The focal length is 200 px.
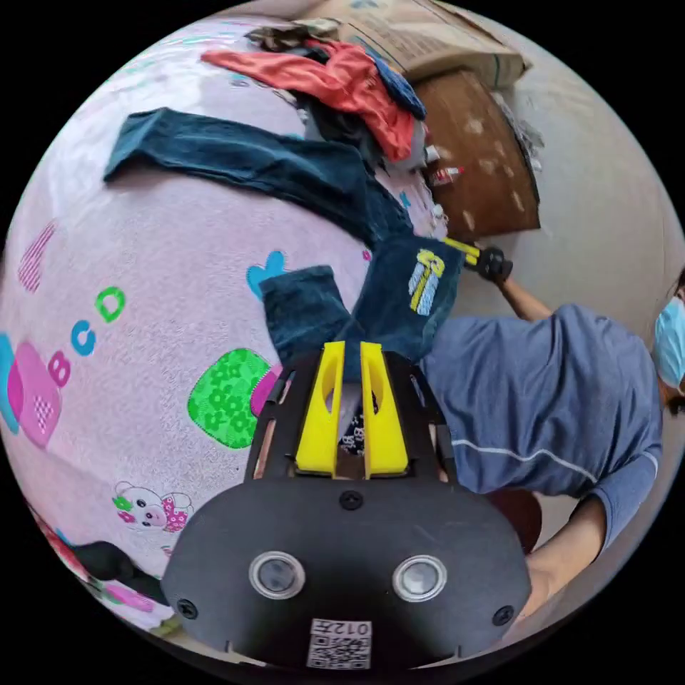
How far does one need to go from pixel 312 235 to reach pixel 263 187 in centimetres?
16.3

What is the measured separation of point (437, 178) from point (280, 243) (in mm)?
1401

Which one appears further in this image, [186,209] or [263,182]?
[263,182]

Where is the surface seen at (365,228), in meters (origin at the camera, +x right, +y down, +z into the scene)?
(0.064, -0.368, 0.555)

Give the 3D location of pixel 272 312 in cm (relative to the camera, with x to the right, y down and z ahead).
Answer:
(-13.8, -6.8, 36.9)

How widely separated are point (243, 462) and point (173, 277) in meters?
0.35

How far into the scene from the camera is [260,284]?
35.4cm

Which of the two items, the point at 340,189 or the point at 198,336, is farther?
the point at 340,189

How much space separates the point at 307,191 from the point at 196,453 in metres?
0.60

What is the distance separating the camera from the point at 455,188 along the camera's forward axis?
1.05 meters

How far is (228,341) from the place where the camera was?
1.028 feet

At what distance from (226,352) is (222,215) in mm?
258

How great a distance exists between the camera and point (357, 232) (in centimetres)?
54.5

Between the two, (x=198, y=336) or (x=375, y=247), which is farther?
(x=375, y=247)

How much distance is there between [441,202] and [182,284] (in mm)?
1703

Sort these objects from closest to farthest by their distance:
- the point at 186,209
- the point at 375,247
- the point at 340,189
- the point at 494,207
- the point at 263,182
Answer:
the point at 186,209, the point at 263,182, the point at 340,189, the point at 375,247, the point at 494,207

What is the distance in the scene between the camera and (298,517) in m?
0.04

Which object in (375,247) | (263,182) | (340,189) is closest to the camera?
(263,182)

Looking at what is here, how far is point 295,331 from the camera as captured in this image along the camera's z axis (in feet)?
1.28

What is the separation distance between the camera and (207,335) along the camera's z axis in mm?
287

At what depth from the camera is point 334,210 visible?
465mm

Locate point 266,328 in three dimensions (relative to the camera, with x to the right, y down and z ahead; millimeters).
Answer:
(-150, -37, 367)

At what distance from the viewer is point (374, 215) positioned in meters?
0.59
